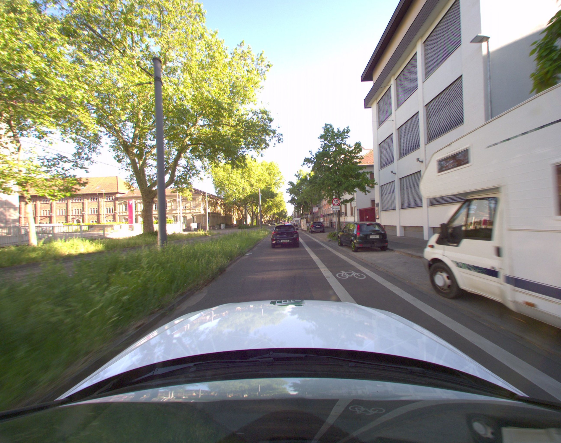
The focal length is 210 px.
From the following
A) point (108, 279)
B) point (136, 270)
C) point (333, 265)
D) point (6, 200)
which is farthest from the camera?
point (6, 200)

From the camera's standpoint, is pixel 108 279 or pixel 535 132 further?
pixel 108 279

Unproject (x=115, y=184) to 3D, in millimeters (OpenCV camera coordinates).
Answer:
(-49825, -10346, 62066)

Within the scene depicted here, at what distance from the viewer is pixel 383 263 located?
290 inches

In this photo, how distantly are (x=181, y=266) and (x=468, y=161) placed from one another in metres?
5.62

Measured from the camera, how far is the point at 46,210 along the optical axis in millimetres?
61636

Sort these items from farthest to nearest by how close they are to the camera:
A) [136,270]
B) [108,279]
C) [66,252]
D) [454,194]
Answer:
1. [66,252]
2. [136,270]
3. [108,279]
4. [454,194]

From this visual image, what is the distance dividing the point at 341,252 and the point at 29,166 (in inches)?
687

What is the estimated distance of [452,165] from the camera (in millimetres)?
3658

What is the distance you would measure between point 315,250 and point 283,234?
2.08m

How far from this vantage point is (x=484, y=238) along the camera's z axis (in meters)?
3.22

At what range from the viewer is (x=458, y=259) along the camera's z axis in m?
3.70

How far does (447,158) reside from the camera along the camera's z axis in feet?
12.1

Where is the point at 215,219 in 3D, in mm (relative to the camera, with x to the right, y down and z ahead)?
(-23177, -290, 70650)

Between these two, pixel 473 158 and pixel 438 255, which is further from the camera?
pixel 438 255

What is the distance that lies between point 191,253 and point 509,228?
6.89 meters

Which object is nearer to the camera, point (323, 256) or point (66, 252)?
point (323, 256)

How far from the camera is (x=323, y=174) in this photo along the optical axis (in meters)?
16.0

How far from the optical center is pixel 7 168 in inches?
429

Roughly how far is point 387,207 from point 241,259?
1416 cm

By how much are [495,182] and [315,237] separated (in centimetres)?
1736

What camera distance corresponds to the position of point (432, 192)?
4.07 meters

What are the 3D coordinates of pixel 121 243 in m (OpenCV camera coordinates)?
(-11.30, 1.58, 14.56)
